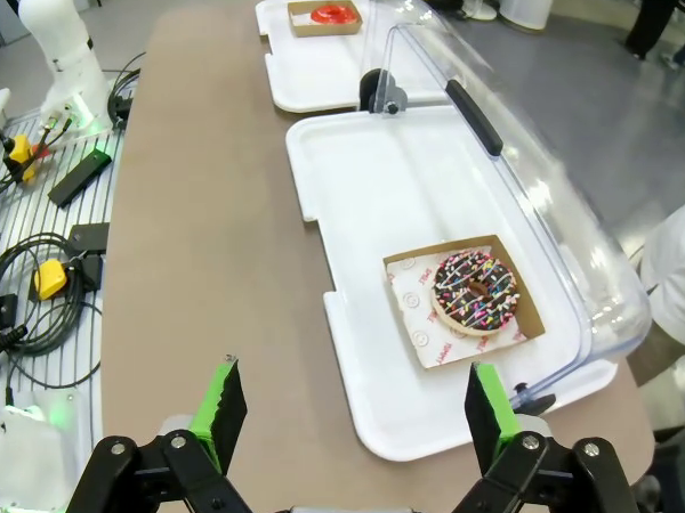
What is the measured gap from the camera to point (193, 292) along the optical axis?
1.452 feet

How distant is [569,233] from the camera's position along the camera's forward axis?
0.877 ft

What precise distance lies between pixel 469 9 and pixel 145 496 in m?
3.459

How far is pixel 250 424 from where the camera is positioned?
0.367 meters

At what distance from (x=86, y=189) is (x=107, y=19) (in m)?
3.169

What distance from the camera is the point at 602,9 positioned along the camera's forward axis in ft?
11.247

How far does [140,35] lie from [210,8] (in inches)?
89.01

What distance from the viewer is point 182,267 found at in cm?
45.9

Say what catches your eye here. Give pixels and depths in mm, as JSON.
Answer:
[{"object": "sprinkled donut", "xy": [474, 292], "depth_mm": 411}]

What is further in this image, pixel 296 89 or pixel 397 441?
pixel 296 89

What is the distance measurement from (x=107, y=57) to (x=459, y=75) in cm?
291.7

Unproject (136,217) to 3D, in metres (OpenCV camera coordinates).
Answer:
(-0.271, -0.053, 0.498)

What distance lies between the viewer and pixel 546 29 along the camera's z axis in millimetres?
2820

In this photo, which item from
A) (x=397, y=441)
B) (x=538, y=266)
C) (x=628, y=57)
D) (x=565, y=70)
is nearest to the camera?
(x=397, y=441)

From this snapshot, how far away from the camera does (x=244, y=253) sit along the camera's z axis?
0.472 m

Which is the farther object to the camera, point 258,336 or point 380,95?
point 380,95

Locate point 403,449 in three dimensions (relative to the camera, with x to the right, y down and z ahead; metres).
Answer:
(0.054, 0.170, 0.335)

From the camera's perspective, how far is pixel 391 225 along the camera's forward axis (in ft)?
1.617
